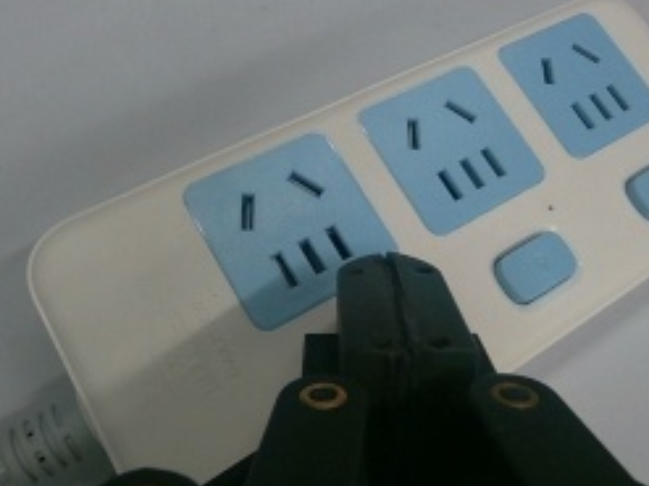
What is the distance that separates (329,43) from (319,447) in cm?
13.7

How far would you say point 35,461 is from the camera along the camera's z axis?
0.119 meters

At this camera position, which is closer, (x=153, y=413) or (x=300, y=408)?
(x=300, y=408)

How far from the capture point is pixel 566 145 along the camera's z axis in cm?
13.5

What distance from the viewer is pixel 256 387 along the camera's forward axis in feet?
0.346

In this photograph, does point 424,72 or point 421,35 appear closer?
point 424,72

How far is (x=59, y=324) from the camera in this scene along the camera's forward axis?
104 mm

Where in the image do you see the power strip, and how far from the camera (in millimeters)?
[405, 216], 122 millimeters

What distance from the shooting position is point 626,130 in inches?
5.53

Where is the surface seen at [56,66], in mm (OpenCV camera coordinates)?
(-72, -47, 156)

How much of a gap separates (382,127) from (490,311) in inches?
1.84

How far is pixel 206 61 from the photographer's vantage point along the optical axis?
0.536ft

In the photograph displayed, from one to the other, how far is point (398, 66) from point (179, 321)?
0.349 feet

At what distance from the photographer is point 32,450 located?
0.393 ft

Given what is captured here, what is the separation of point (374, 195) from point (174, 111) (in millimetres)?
66

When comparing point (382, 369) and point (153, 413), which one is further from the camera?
point (153, 413)

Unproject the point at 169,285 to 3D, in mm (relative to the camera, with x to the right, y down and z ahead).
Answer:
(-30, 8, 109)

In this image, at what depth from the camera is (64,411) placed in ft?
0.408
